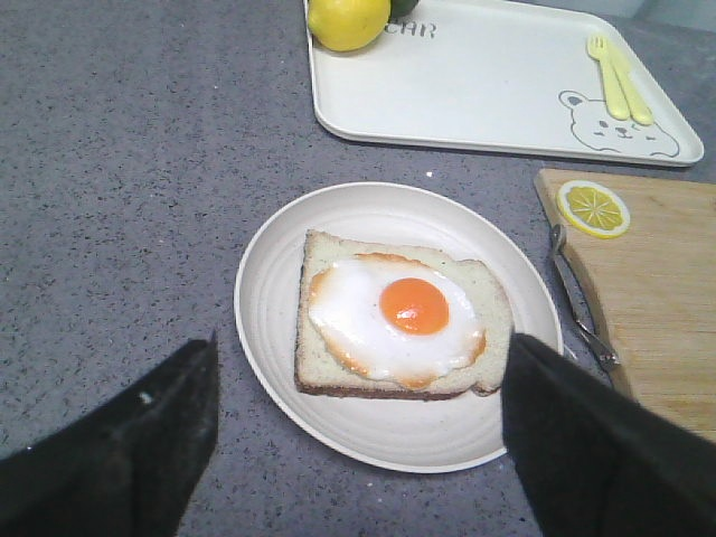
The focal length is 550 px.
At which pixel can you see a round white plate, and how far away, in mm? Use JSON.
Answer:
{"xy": [337, 420], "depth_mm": 294}

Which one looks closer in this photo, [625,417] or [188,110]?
[625,417]

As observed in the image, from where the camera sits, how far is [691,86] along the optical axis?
24.46 inches

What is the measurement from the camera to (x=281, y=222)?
1.148 ft

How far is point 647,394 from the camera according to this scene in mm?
333

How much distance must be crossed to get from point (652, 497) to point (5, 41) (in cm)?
52.7

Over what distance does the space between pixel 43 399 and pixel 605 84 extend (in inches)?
22.14

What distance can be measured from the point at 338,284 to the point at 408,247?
6.3 cm

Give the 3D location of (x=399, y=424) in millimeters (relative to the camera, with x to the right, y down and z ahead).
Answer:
(22, 99, 301)

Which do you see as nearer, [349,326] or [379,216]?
[349,326]

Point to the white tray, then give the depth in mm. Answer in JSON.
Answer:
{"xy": [492, 78], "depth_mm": 551}

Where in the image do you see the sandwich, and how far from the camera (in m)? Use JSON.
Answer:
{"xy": [397, 317], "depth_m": 0.316}

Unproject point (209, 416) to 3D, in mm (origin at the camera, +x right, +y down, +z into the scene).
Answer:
(-27, 32, 101)

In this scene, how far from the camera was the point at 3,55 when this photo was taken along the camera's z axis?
43.2 cm

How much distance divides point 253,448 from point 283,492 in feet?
0.088

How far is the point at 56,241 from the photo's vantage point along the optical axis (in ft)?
1.095

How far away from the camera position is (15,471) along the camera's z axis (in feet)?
0.215

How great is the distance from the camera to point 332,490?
275mm

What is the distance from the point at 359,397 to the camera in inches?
12.05

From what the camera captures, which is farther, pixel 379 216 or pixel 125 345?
pixel 379 216
